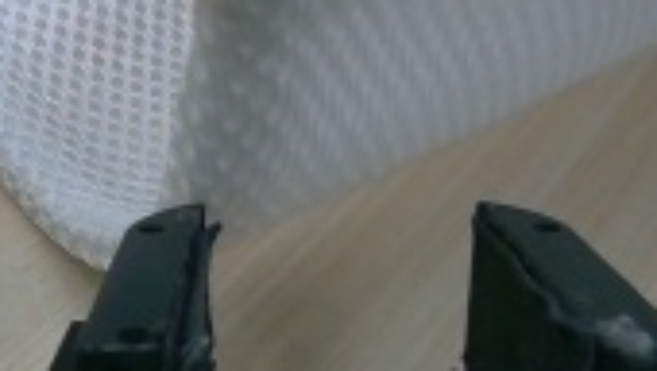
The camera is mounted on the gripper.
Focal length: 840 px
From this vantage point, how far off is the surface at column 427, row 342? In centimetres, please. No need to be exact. about 15cm
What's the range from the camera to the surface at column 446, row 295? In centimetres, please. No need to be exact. about 16cm
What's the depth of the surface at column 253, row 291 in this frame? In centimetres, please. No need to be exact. about 15cm
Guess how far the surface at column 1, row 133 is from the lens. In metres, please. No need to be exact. about 0.16m
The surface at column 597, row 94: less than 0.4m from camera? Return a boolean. true
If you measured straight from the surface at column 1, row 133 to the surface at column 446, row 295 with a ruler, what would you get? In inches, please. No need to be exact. about 4in
